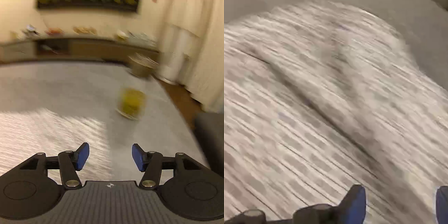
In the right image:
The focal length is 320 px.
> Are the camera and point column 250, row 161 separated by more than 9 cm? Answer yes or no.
Yes
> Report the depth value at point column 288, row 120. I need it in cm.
About 24.3 cm
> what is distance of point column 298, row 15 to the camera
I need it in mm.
About 325 mm
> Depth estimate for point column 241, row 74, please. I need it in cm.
About 25.5 cm
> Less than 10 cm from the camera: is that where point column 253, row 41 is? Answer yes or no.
No
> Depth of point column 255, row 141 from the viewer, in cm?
About 22.0 cm
